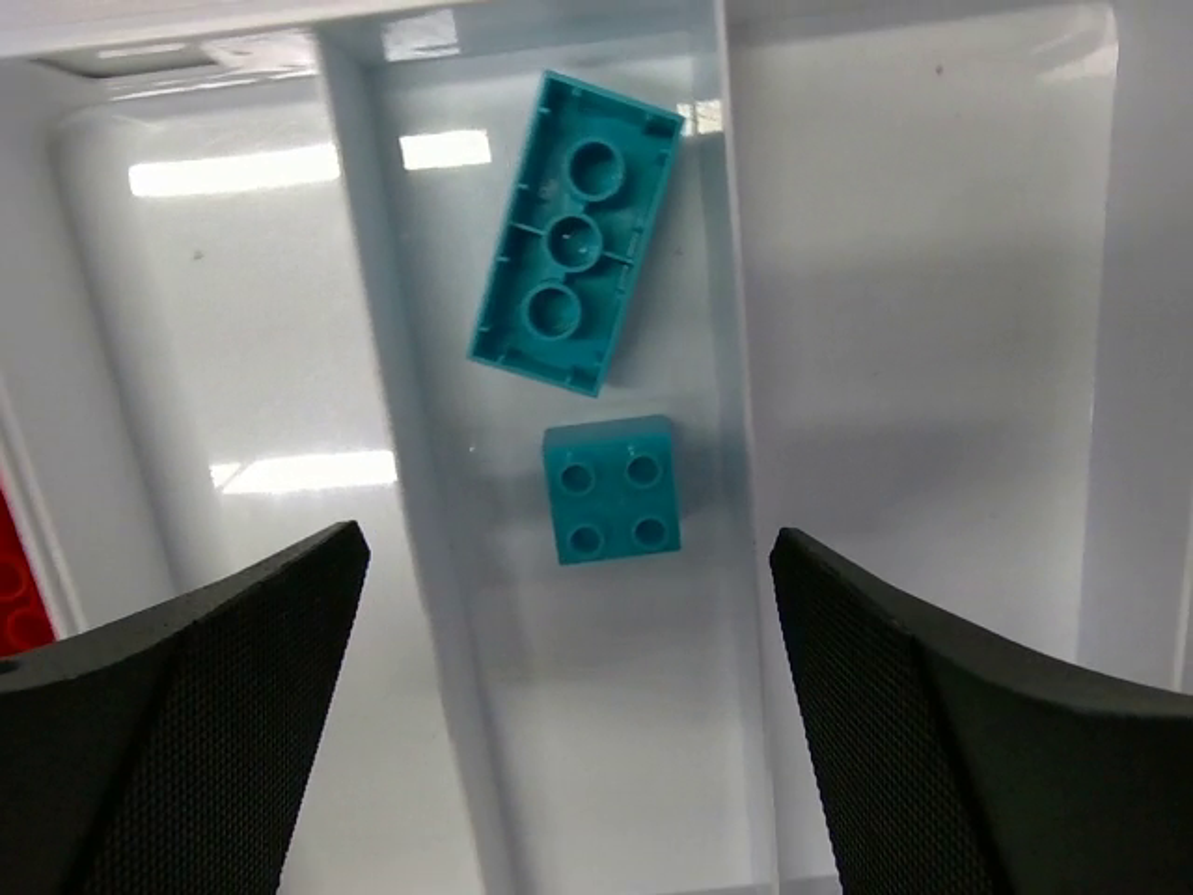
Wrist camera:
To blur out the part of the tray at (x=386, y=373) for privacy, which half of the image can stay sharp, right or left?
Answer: right
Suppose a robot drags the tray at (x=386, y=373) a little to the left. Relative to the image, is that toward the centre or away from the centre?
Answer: away from the centre
